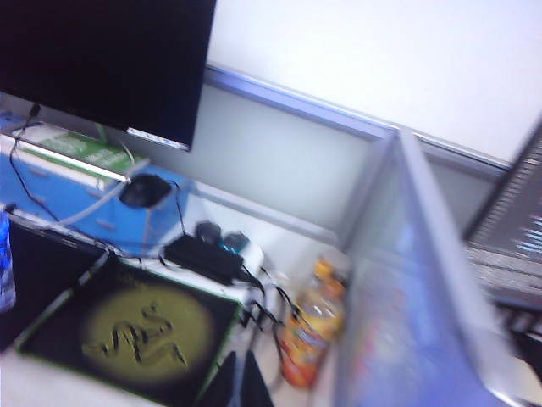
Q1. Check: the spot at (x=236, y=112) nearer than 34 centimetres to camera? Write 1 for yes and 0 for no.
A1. 0

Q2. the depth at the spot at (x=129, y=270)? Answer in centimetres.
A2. about 76.3 centimetres

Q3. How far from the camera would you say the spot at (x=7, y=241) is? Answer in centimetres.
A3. about 55.1 centimetres

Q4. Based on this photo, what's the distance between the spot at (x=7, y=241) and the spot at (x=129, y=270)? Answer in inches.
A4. about 9.7 inches

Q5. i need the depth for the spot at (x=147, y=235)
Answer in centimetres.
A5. about 78.5 centimetres

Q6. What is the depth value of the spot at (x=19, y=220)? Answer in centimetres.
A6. about 77.8 centimetres

